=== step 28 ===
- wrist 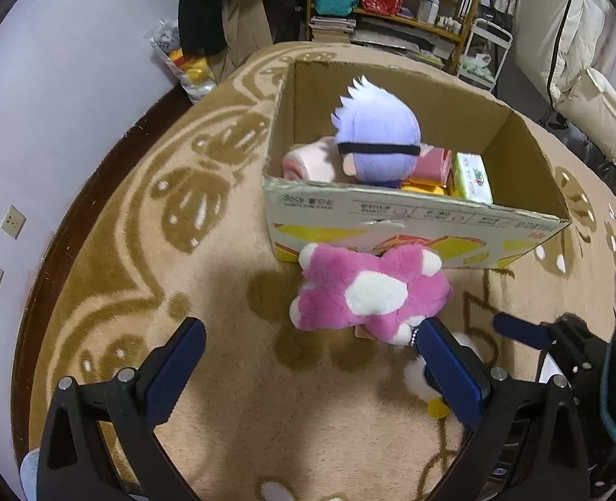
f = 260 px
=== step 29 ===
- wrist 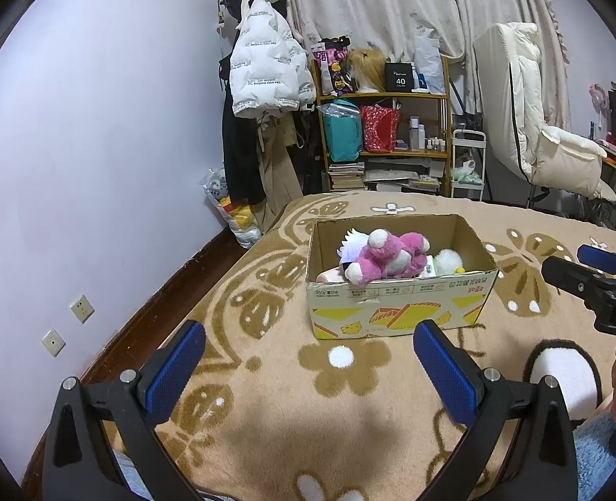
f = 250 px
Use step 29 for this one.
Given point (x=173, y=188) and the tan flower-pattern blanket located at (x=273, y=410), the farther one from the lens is point (x=173, y=188).
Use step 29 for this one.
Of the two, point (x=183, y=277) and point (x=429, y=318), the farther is point (x=183, y=277).
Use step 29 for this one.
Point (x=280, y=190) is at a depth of 131.4 cm.
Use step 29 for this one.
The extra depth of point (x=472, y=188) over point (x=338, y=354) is 77.3 cm.
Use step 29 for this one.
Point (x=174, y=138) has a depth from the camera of 99.6 cm.
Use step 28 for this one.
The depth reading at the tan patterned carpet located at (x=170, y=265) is 22.0 cm.
